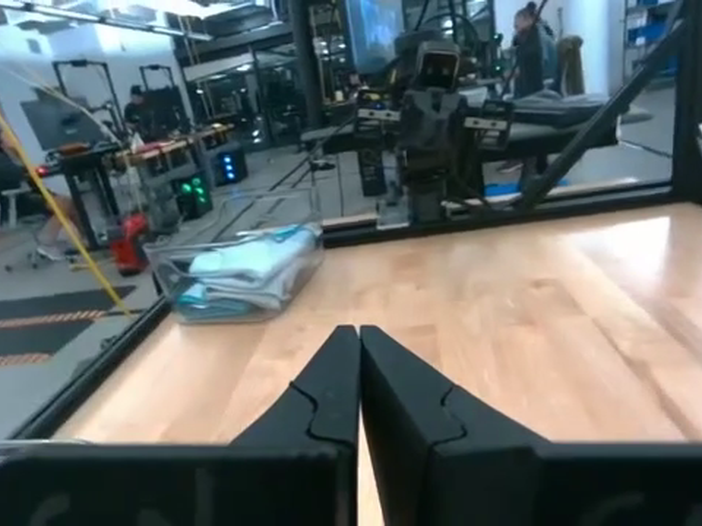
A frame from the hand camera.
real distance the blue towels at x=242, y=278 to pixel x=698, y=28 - 0.653 m
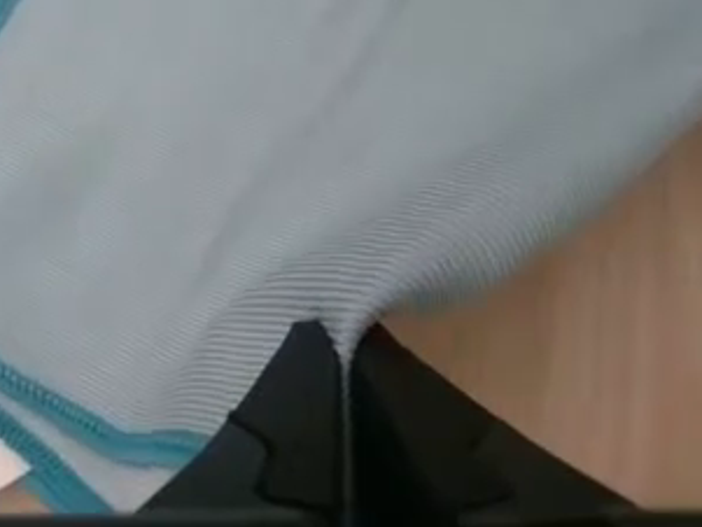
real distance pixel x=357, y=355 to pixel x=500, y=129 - 0.107 m
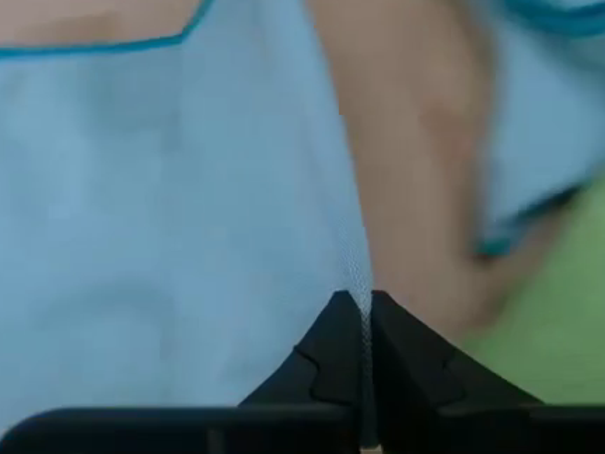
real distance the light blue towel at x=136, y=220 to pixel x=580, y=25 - 0.205 m
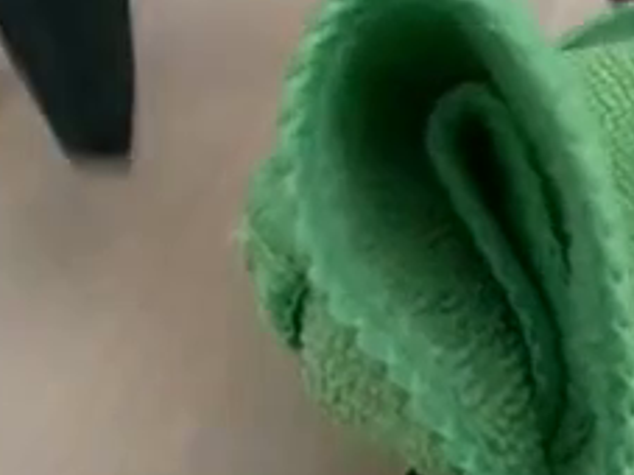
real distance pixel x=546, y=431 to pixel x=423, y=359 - 0.015 m
